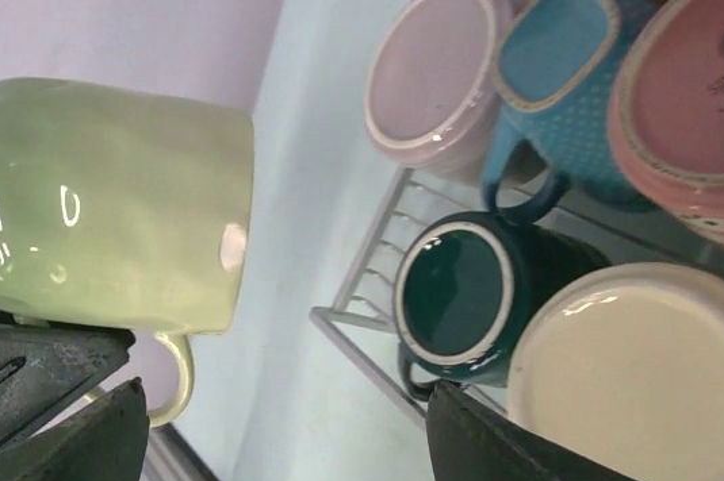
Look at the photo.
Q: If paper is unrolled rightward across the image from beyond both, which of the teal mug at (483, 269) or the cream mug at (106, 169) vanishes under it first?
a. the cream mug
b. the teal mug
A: a.
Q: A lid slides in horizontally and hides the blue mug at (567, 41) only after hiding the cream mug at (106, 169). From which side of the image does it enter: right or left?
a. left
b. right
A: a.
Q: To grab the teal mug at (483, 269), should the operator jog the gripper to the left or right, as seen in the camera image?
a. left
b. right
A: b.
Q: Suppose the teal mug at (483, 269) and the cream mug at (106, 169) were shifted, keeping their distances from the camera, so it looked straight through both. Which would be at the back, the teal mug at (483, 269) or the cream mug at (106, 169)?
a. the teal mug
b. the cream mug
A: a.
